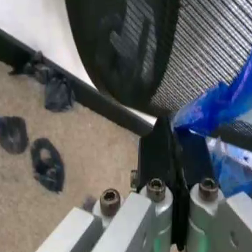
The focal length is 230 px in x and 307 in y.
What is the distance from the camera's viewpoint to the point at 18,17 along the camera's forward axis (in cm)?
41.9

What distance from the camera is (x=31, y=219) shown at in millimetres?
387

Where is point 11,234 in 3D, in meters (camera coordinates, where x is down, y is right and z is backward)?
(0.123, -0.172, -0.358)

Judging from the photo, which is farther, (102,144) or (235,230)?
(102,144)

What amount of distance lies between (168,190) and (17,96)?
17.08 inches

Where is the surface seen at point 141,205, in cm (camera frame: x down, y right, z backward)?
(2.1, 0.6, -7.9)

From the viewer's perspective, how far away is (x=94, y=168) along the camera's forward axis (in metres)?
0.528

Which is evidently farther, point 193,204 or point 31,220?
point 31,220

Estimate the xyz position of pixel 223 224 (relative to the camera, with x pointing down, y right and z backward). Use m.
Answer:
(0.026, 0.034, -0.075)

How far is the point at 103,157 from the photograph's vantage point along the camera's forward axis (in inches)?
22.11

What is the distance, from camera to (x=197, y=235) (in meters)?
0.086

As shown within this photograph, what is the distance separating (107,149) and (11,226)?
0.869 feet

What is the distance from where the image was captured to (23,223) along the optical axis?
1.235 feet

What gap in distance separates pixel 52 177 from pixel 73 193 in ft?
0.157

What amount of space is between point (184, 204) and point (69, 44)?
1.398ft

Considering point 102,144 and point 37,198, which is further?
point 102,144

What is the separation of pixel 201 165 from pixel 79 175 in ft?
1.371

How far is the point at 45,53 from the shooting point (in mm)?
472

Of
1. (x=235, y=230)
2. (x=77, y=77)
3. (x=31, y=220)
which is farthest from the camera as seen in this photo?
(x=77, y=77)

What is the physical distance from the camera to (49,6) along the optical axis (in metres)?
0.413

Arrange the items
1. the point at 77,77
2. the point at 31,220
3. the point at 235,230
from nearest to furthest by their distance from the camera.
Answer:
the point at 235,230 → the point at 31,220 → the point at 77,77

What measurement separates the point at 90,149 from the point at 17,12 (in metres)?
0.253

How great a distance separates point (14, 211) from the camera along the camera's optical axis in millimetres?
373
